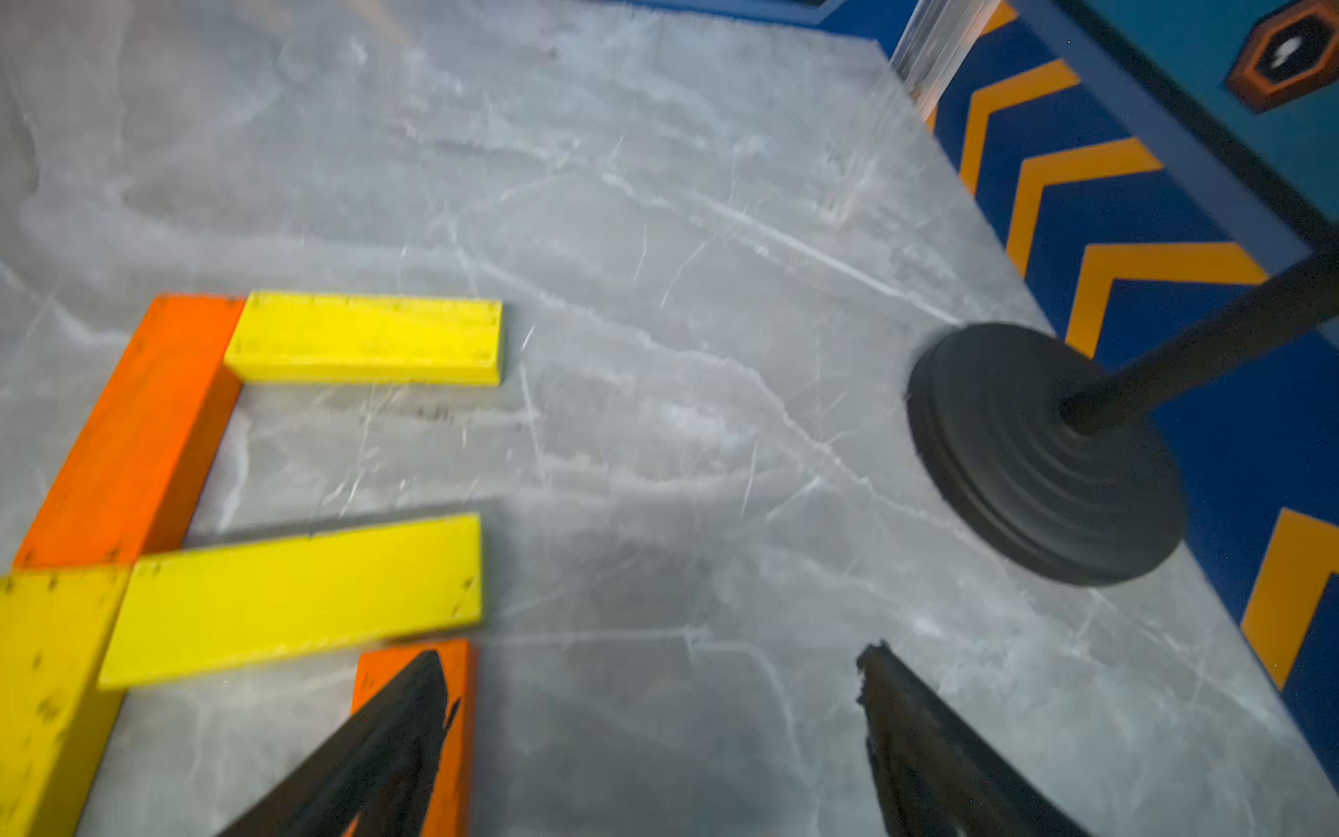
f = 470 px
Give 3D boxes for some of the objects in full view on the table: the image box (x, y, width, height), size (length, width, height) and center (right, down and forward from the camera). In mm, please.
yellow block: [225, 292, 277, 94]; [89, 31, 15]; [-109, -25, 175] mm

